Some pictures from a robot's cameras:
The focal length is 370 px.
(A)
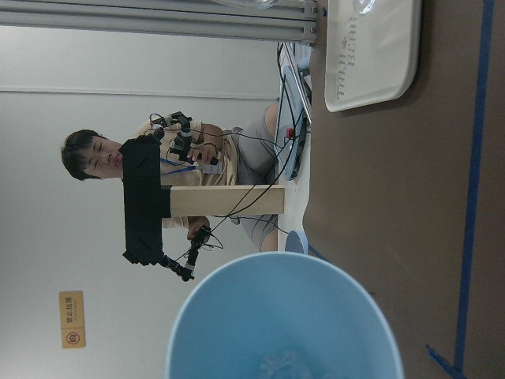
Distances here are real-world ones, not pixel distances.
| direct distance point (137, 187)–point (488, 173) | 1.067m |
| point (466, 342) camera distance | 0.292m |
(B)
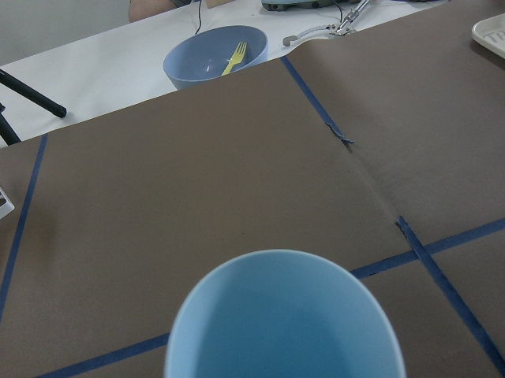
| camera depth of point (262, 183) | 0.410m |
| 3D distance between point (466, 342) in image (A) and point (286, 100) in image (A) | 0.921m |
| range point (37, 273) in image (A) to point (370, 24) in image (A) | 2.514m |
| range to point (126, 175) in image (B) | 0.470m |
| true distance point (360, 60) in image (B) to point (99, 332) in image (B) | 0.479m |
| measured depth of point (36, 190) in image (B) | 0.490m |
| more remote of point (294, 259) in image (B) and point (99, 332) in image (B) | point (99, 332) in image (B) |
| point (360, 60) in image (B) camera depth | 0.533m |
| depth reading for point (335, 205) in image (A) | 0.556m |
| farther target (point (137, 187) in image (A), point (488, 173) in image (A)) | point (137, 187) in image (A) |
